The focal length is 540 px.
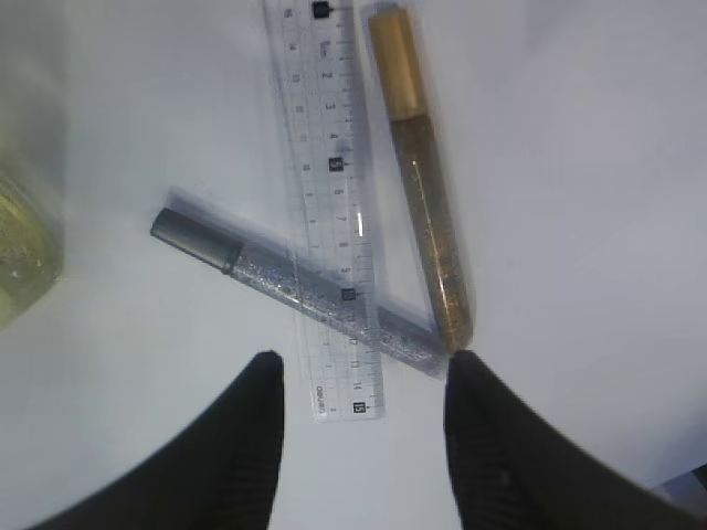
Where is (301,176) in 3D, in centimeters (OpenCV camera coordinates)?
(-1.9, -2.6, 19.7)

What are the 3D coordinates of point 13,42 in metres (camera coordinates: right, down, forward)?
(-0.117, -0.070, 0.188)

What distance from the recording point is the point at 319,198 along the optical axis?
0.20m

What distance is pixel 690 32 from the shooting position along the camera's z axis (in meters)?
0.17

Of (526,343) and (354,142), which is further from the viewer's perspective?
(526,343)

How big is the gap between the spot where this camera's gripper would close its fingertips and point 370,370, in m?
0.10

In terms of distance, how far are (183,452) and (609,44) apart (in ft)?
0.55

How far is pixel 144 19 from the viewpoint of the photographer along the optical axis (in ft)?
0.59

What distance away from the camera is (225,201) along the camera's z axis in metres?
0.20

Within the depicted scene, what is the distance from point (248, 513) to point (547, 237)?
149mm

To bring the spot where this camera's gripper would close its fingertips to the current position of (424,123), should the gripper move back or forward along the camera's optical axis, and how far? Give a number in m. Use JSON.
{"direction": "forward", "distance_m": 0.058}

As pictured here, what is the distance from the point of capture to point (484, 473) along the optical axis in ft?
0.29

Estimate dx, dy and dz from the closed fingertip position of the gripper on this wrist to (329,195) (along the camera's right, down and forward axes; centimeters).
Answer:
(-1.1, -5.0, 7.8)

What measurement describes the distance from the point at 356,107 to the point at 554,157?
0.229 ft

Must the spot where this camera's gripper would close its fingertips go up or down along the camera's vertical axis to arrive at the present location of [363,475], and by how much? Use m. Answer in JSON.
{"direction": "down", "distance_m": 0.077}

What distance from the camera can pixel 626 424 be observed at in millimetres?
234

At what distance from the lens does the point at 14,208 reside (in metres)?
0.21

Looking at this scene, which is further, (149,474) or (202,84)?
(202,84)

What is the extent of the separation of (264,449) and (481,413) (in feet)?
0.13

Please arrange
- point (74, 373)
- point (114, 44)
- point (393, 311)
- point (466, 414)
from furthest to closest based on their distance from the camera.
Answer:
point (74, 373)
point (393, 311)
point (114, 44)
point (466, 414)

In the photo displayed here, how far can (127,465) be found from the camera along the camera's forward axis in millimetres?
272

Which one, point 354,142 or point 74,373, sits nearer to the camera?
point 354,142

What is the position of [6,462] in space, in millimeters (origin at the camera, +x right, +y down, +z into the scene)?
(-178, 110, 279)

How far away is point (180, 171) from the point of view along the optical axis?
0.20m

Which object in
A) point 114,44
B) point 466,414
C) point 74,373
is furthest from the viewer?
point 74,373

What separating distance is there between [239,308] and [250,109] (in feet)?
0.27

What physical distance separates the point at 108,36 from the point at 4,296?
9.8 centimetres
